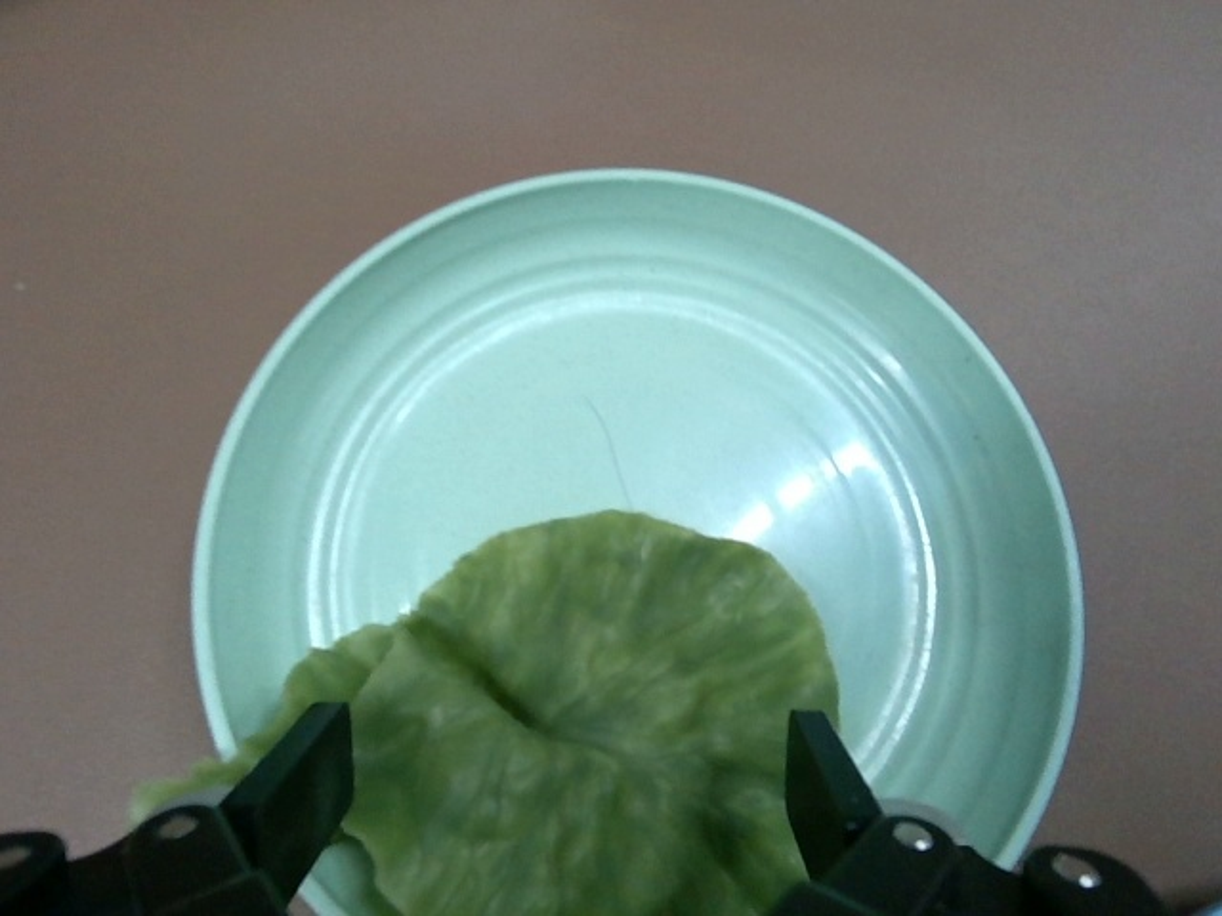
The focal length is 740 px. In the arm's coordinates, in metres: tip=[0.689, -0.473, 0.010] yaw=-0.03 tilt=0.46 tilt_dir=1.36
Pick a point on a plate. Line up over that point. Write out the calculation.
Plate: at (631, 365)
Spot straight below the gripper: (570, 745)
Error right in the picture ≈ 0.017 m
Error up in the picture ≈ 0.097 m
Picture right, in the arm's axes = (cos(yaw), sin(yaw)) = (cos(-0.03), sin(-0.03)) = (1.000, -0.030)
Picture up, in the arm's axes = (-sin(yaw), cos(yaw)) = (0.030, 1.000)
Move = error right * picture right + error up * picture up = 0.017 * (1.000, -0.030) + 0.097 * (0.030, 1.000) = (0.020, 0.096) m
Target = tip + move = (0.689, -0.473) + (0.020, 0.096) = (0.709, -0.377) m
Distance to move = sqrt(0.020^2 + 0.096^2) = 0.098 m
Lined up already (within 0.02 m)? 0.098 >= 0.02, so no
